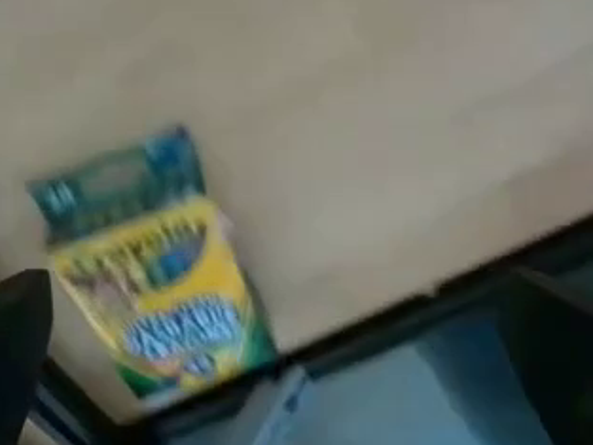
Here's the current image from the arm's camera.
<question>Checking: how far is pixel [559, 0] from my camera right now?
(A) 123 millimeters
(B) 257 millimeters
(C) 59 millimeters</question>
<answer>B</answer>
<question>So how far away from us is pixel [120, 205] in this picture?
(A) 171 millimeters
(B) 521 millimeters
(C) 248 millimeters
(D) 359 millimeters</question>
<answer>C</answer>
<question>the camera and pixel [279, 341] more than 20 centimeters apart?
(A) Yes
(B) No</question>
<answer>A</answer>
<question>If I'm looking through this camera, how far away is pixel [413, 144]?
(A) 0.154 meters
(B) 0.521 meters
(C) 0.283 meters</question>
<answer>C</answer>
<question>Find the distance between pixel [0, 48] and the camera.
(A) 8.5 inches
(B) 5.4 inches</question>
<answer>A</answer>
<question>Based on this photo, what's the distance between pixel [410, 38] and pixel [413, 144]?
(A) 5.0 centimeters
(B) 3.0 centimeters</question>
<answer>A</answer>
